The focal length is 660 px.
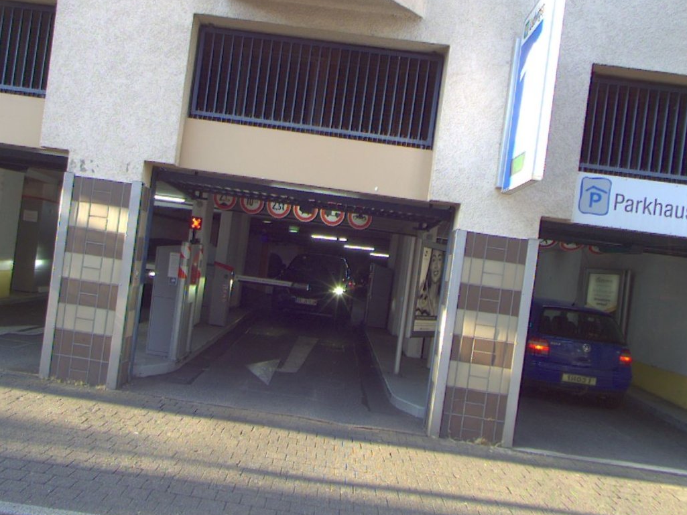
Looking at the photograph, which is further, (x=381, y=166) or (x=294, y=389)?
(x=294, y=389)

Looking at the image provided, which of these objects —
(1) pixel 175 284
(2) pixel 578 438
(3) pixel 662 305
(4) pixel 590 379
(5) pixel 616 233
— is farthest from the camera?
(3) pixel 662 305

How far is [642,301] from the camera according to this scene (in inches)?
469

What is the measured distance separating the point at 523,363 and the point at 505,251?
109cm

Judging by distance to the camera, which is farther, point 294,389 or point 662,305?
point 662,305

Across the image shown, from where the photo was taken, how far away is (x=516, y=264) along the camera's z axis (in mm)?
6629

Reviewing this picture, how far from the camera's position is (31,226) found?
13.3m

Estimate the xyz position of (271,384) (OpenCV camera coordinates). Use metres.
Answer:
(-0.92, 1.54, 8.25)

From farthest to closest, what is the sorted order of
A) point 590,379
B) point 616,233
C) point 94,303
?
point 590,379 → point 616,233 → point 94,303

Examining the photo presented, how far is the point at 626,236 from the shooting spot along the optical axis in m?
7.13

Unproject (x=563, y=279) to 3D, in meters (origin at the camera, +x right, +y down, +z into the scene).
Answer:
(4.68, 0.46, 14.46)

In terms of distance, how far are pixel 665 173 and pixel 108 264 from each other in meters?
6.62

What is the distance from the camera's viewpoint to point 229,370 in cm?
882

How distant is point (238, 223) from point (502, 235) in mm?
9451

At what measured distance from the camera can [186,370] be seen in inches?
325

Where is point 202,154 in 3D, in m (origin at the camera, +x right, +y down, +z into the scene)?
(-1.46, -1.02, 6.76)

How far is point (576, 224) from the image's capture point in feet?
22.4

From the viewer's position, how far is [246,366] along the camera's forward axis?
29.9 ft

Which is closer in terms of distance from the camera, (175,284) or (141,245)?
(141,245)

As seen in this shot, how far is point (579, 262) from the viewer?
13661mm

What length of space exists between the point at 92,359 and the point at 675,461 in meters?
6.24

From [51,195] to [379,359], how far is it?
8318mm

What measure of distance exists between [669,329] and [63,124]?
940 centimetres
